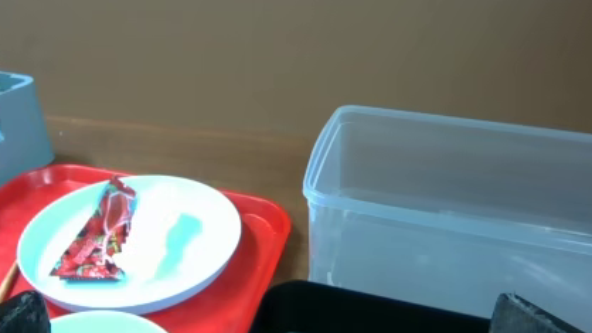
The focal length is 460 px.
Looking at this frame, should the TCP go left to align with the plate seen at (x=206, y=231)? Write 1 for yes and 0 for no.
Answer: 1
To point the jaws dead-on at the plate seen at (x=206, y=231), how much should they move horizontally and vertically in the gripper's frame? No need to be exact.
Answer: It's 6cm left and 17cm down.
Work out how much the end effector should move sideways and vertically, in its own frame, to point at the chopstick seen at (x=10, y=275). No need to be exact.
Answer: Go 21cm left and 17cm down.
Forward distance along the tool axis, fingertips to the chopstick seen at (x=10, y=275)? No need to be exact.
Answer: 21cm or so.
